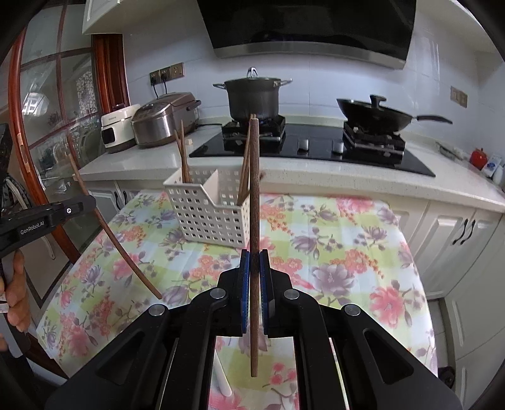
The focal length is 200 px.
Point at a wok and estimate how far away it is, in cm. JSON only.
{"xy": [376, 118], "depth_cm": 49.0}
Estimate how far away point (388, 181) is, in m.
0.397
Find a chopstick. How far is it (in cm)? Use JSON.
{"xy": [255, 320], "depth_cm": 11.7}
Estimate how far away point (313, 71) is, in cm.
74.5
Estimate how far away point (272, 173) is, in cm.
46.7
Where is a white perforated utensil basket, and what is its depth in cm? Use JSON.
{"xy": [209, 215], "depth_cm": 34.6}
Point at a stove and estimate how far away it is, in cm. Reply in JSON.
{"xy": [300, 141], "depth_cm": 51.9}
